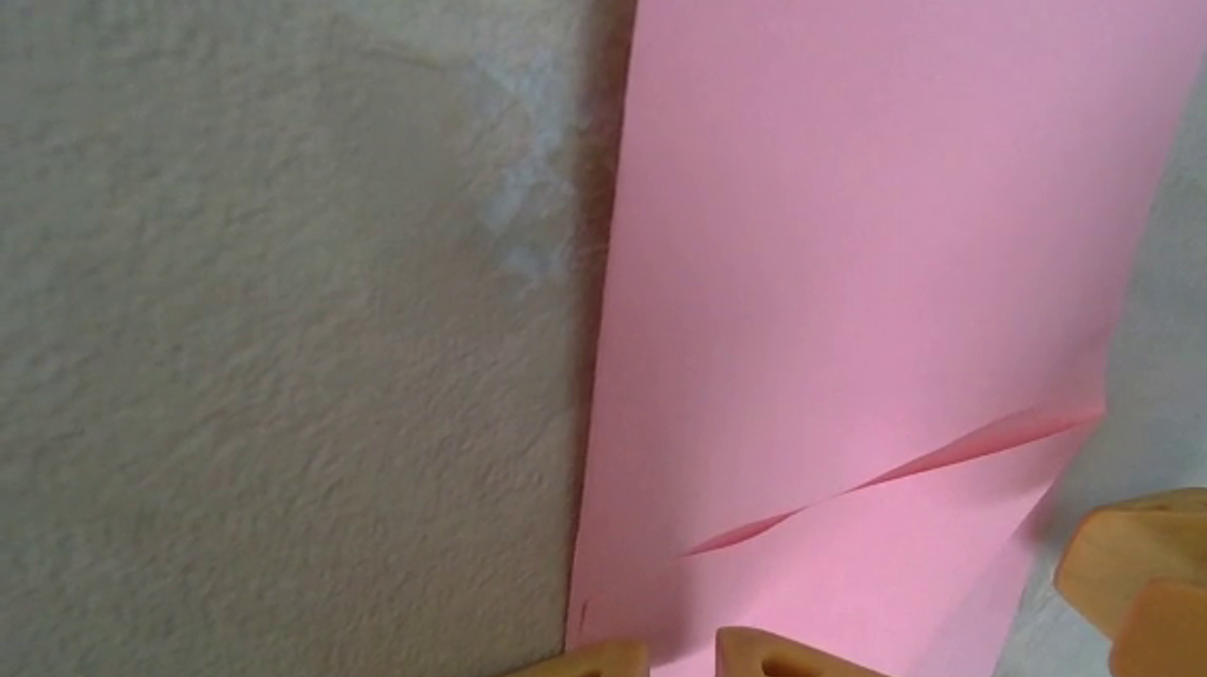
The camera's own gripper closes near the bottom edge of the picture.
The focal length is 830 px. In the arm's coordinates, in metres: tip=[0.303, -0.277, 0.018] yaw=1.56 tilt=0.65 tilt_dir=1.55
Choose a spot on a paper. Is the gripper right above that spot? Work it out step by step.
Paper: pixel (912, 76)
Where the gripper would land: (665, 657)
Gap right in the picture ≈ 0.029 m
Gap up in the picture ≈ 0.062 m
Picture right, in the arm's axes = (cos(yaw), sin(yaw)) = (cos(1.56), sin(1.56)) = (0.011, 1.000)
Picture up, in the arm's axes = (-sin(yaw), cos(yaw)) = (-1.000, 0.011)
Move = gap right * picture right + gap up * picture up = 0.029 * (0.011, 1.000) + 0.062 * (-1.000, 0.011) = (-0.062, 0.030) m
Target = tip + move = (0.303, -0.277) + (-0.062, 0.030) = (0.241, -0.247) m
Distance to move = sqrt((-0.062)^2 + 0.030^2) = 0.069 m
Lined up (within 0.02 m)? 0.069 >= 0.02, so no
